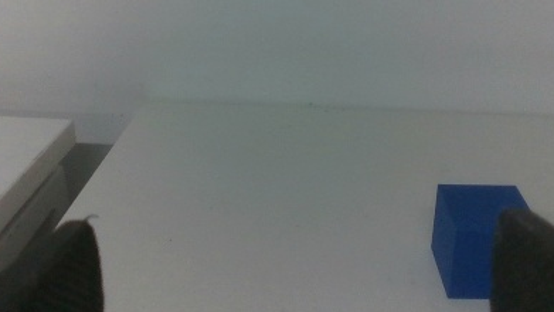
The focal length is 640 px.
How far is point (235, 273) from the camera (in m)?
0.41
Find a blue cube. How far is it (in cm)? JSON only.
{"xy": [471, 204], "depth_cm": 40.2}
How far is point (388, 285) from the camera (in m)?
0.41
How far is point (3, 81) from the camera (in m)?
0.67
